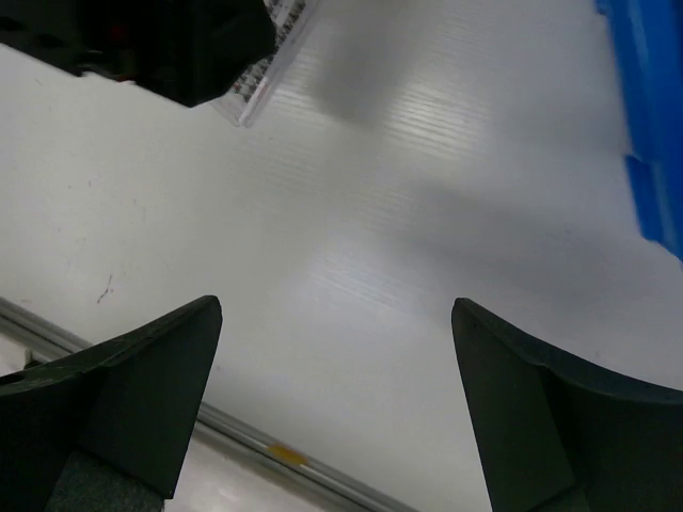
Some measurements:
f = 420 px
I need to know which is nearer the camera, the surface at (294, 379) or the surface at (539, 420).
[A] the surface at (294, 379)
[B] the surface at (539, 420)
B
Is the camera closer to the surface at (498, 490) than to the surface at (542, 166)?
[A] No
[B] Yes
B
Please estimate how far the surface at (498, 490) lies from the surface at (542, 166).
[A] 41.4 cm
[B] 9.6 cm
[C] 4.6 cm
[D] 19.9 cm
D
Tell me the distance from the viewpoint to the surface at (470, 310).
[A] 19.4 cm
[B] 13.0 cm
B
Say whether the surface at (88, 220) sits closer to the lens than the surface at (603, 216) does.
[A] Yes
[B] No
B
